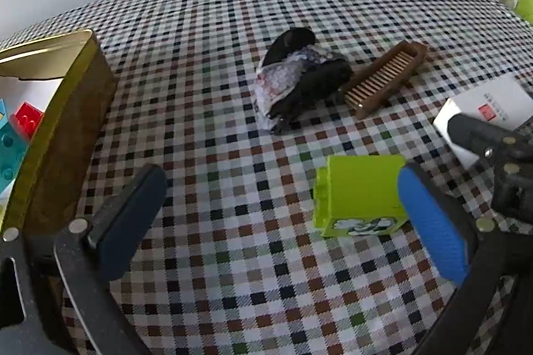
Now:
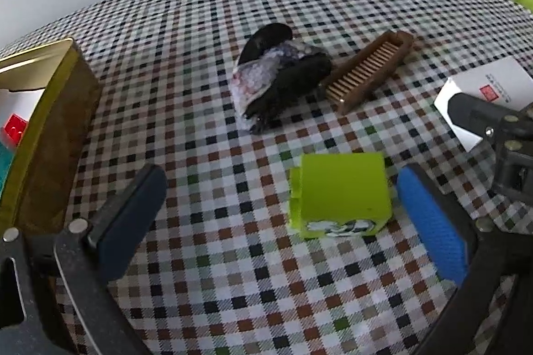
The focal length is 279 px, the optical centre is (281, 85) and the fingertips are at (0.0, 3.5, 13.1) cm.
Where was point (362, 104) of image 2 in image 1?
[378, 110]
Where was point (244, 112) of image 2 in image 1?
[267, 113]
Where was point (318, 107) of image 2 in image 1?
[336, 111]
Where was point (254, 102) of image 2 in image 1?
[278, 103]
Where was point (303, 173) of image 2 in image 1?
[331, 173]
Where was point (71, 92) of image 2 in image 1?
[88, 84]
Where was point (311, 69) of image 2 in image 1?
[332, 74]
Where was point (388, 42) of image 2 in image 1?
[403, 52]
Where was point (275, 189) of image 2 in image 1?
[295, 188]
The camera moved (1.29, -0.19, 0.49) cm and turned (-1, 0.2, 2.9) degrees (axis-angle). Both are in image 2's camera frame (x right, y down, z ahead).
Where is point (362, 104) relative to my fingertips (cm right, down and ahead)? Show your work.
Same point in image 1: (378, 110)
Lens distortion: too large to triangulate
Depth by eye ≈ 17.7 cm
Right of the camera ≈ 5.3 cm
Down from the camera ≈ 1.3 cm
From the fingertips = (right, down, depth) - fingertips = (5.3, 1.3, 17.7) - (0.0, 3.5, 13.1) = (5.3, -2.2, 4.6) cm
Would the fingertips close on that exact spot? no
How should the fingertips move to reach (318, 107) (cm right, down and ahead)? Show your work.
Same point in image 1: (336, 111)
Lens distortion: small
Corrected for the turn = (336, 111) rotated by (1, -0.2, -2.9) degrees = (336, 103)
Disparity in x = 336 - 318 = 18 px
Pixels from centre = 336 - 281 = 55 px
Depth = (focal length × move right - pixels from centre × move ahead) / disparity = (279 × 1.29 - 55 × 0.49) / 18 = (359.91 - 26.95) / 18 = 332.96 / 18 = 18.5 cm
Right of the camera = (x - centre x) × depth / focal length = (318 - 281) × 18.5 / 279 = 2.5 cm
Down from the camera = (y - centre y) × depth / focal length = (107 - 85) × 18.5 / 279 = 1.5 cm
From the fingertips = (right, down, depth) - fingertips = (2.5, 1.5, 18.5) - (0.0, 3.5, 13.1) = (2.5, -2.0, 5.4) cm
Would the fingertips close on that exact spot? no
